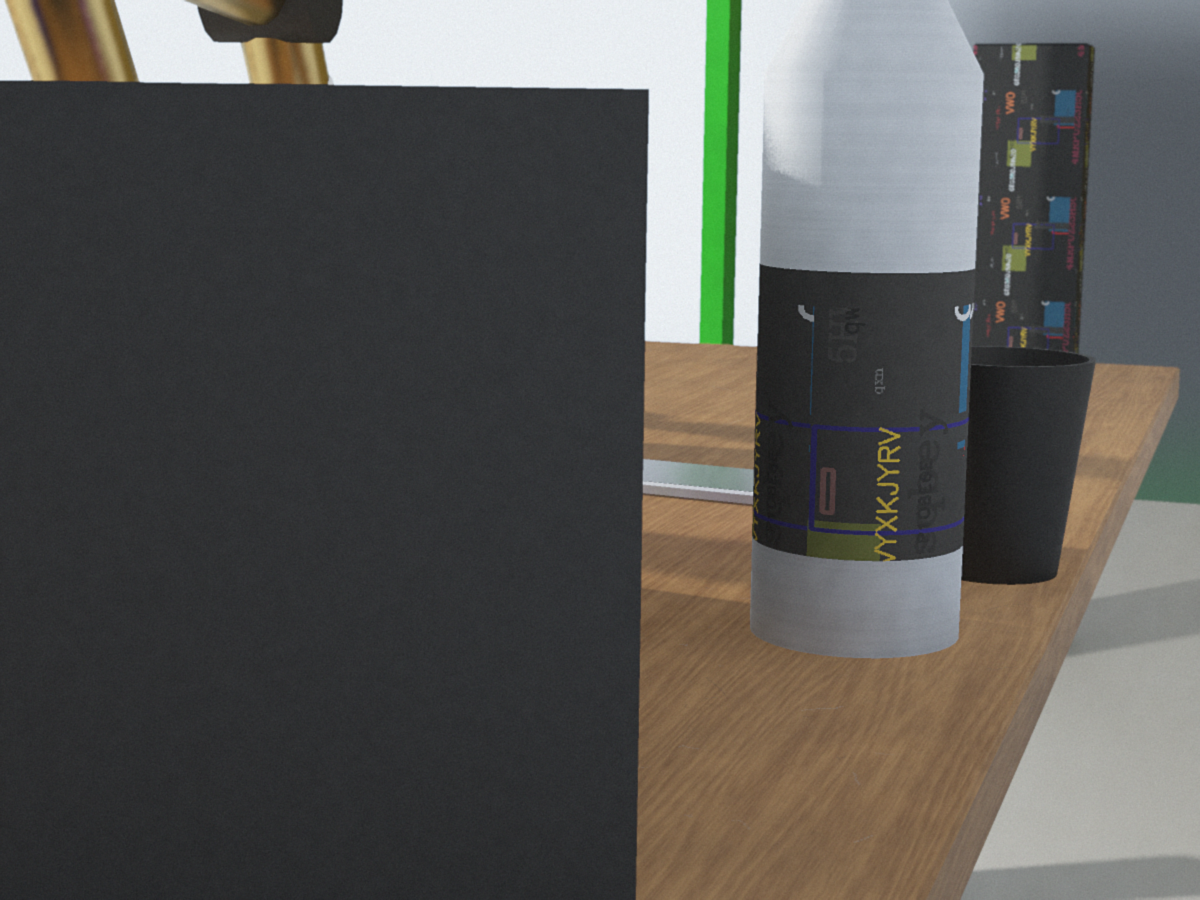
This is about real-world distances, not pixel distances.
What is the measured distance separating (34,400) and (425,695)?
0.423 ft

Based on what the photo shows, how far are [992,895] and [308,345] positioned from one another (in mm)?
2142

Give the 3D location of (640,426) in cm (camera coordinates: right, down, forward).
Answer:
(1.1, -0.6, 51.6)

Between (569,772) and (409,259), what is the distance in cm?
14.5

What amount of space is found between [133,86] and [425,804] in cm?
20.5

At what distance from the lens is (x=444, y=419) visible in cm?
51.5

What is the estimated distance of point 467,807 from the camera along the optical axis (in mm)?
532

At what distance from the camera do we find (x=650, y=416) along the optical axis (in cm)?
143.3

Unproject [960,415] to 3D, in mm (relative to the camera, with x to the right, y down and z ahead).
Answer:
(146, -14, 792)

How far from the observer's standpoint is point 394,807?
20.93 inches

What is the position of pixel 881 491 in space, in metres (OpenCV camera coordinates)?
(0.112, 0.016, 0.777)

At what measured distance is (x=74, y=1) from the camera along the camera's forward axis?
1025mm

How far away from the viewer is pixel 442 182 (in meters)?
0.504

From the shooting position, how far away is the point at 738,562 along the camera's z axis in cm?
95.8

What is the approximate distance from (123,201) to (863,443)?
1.176 ft

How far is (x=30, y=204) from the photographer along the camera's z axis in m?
0.503

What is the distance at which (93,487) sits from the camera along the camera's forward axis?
515 millimetres

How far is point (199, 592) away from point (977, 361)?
1.779ft

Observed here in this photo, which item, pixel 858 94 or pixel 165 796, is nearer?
pixel 165 796
